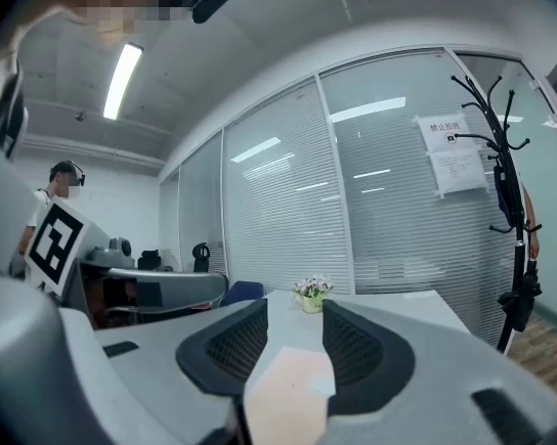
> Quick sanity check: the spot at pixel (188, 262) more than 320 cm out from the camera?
No.
